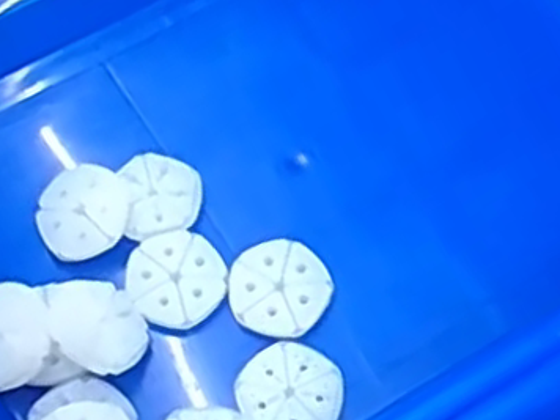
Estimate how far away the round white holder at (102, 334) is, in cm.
35.4
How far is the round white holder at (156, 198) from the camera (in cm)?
38.5
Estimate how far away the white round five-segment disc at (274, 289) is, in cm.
37.0
